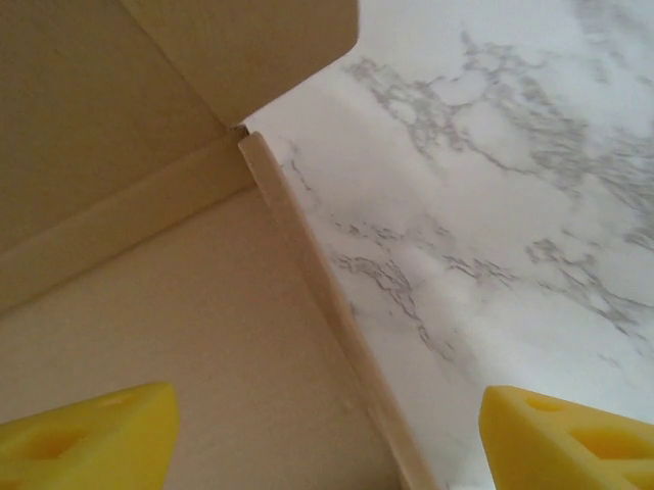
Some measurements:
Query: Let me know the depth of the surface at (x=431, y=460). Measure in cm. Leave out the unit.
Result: 17.0
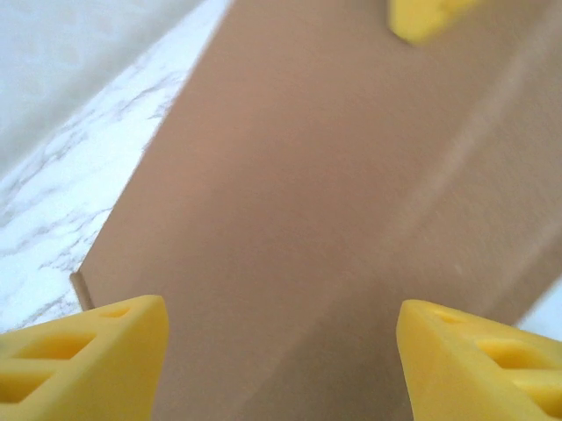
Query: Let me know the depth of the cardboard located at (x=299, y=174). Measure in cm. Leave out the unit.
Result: 15.7
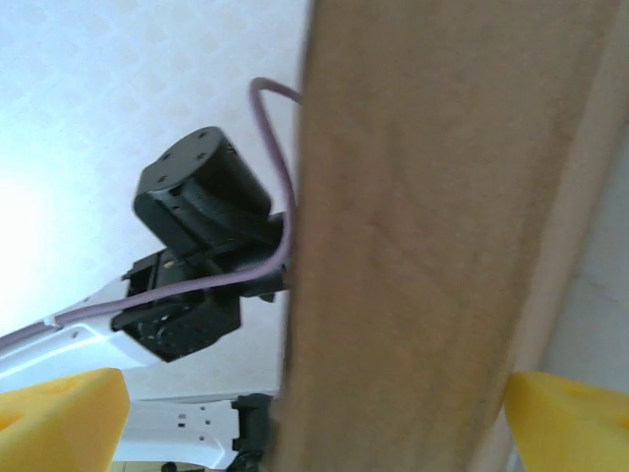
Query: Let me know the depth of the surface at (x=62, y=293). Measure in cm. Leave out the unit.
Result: 65.2
